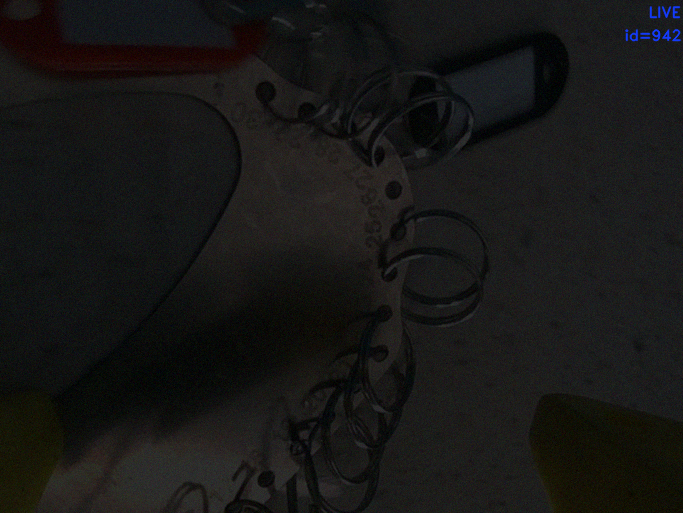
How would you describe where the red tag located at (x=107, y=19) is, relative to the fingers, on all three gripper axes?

left: 0.032 m; up: 0.068 m; forward: 0.025 m

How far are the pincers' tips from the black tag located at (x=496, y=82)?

0.092 m

